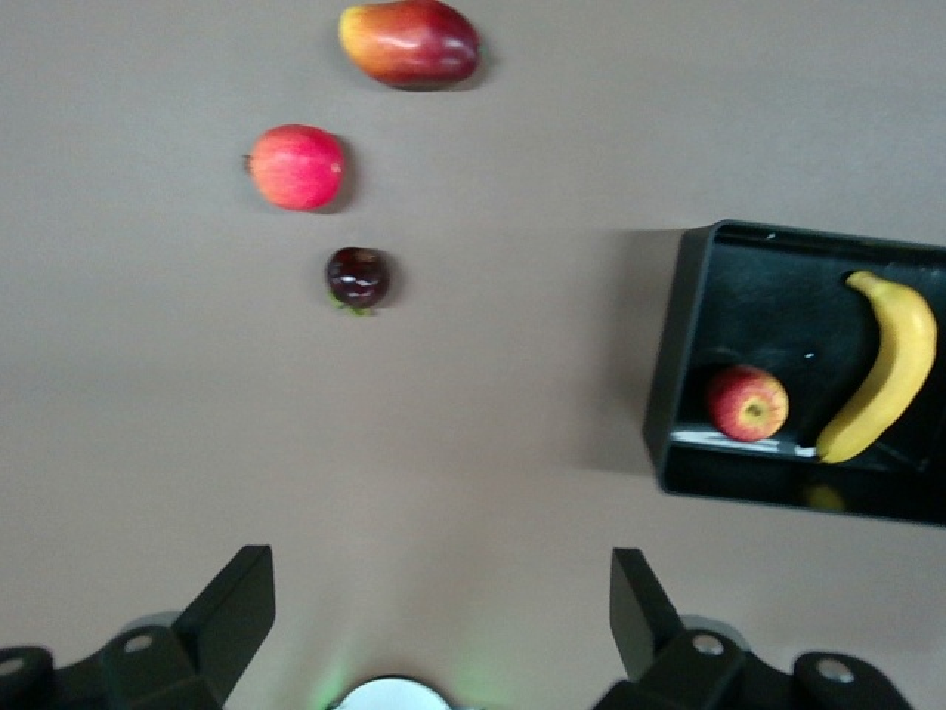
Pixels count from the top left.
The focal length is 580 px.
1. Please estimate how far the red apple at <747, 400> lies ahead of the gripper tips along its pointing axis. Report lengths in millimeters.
around 361 mm
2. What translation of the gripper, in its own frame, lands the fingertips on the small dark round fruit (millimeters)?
101 mm to the left, 114 mm up, 372 mm forward
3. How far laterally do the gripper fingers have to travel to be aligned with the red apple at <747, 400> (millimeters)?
257 mm to the right
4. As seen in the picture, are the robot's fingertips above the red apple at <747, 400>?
no
